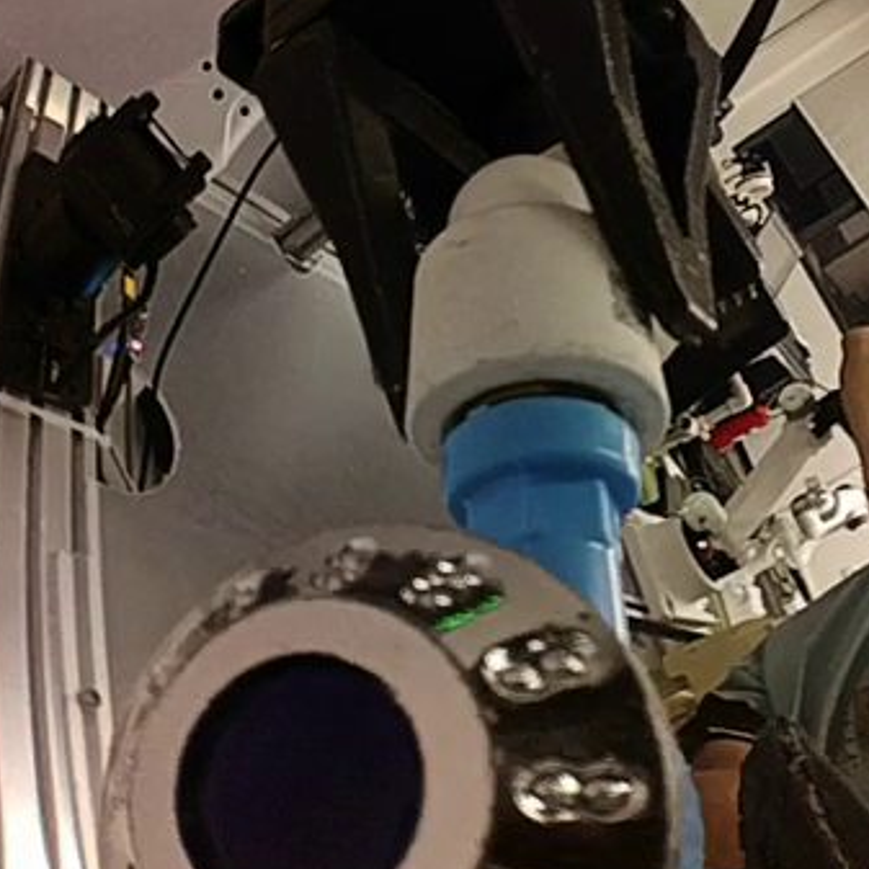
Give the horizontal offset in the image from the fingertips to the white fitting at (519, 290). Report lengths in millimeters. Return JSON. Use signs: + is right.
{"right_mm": -6}
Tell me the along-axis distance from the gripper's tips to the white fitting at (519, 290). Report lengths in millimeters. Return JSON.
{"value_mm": 43}
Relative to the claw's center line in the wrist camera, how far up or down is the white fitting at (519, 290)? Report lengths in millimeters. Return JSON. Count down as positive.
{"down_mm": -39}
